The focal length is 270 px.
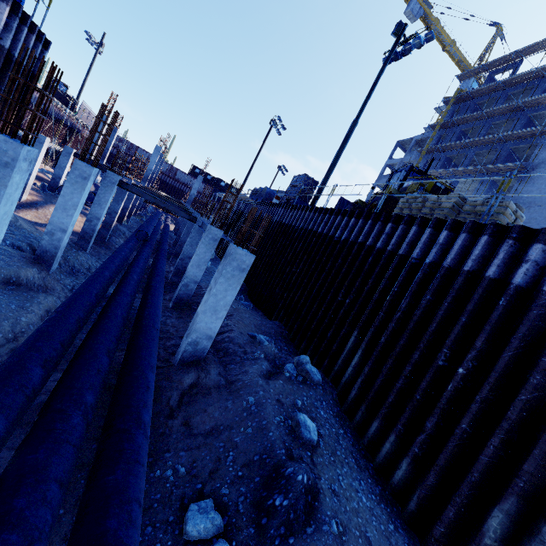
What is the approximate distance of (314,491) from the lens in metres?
4.73

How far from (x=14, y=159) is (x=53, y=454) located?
5.11 m

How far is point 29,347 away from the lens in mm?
4465

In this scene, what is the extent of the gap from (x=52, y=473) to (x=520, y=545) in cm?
651

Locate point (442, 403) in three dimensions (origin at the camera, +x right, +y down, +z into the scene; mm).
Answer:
(3487, 2696, 5621)

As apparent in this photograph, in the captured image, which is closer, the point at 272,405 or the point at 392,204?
the point at 272,405

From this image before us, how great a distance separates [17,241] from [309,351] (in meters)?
11.9

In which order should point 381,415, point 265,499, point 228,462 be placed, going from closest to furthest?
point 265,499
point 228,462
point 381,415

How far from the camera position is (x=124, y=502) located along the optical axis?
3027 millimetres

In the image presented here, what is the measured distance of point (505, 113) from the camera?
33.2 meters

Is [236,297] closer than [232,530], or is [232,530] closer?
[232,530]

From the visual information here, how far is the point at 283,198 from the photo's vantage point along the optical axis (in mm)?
20734

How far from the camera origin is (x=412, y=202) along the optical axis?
395 inches

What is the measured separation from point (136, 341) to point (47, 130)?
35057mm

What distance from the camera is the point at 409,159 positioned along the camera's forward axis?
4234 cm

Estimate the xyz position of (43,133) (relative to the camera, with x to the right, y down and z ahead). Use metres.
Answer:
(-24.00, -14.56, 28.50)

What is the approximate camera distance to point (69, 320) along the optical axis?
5.64 metres

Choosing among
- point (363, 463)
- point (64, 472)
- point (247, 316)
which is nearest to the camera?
point (64, 472)

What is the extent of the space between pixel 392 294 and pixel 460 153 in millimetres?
40347

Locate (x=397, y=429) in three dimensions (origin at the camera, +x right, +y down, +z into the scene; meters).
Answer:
(2.81, 3.55, 6.18)

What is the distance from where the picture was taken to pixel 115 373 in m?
6.83

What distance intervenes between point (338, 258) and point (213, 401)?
6.90 m

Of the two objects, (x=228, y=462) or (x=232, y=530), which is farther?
(x=228, y=462)
